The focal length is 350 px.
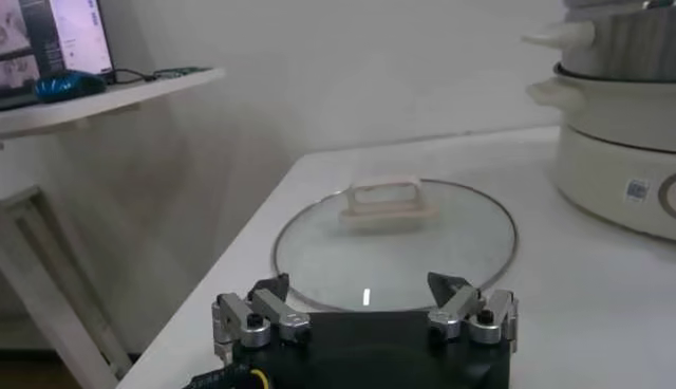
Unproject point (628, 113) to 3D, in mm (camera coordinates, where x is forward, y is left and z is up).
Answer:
(308, -258, 75)

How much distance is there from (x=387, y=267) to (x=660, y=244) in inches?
10.15

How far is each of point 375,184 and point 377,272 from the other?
0.331 feet

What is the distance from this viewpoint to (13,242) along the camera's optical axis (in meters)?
0.747

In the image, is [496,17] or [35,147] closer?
[496,17]

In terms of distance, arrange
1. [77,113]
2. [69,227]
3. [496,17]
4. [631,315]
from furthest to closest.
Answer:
[69,227] → [496,17] → [77,113] → [631,315]

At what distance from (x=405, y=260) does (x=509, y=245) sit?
108 mm

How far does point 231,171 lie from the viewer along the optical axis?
0.831 metres

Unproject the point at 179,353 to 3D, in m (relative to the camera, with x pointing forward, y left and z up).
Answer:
(0.304, 0.143, -0.137)

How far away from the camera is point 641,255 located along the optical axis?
316 millimetres

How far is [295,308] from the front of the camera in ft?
1.081

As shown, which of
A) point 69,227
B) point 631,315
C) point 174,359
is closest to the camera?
point 631,315

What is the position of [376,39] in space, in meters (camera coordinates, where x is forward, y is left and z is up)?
(0.655, -0.067, 0.299)

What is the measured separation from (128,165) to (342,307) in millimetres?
793

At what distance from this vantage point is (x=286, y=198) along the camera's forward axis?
1.883ft

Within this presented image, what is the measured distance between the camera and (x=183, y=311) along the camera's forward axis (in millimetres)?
356

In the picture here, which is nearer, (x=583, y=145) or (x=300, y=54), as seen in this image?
(x=583, y=145)

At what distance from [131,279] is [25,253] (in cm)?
32.1

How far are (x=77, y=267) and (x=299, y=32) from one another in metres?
0.999

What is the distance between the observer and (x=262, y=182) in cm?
83.2

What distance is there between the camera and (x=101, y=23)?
2.185 feet

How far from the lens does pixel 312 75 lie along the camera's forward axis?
70.5cm

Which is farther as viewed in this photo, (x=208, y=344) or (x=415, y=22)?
(x=415, y=22)
